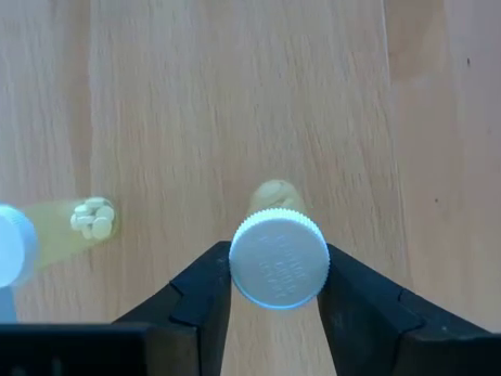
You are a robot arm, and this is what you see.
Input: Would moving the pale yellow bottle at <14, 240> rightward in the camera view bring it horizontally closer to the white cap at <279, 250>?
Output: Yes
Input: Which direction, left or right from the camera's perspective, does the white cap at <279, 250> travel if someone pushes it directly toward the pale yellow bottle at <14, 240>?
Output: Left
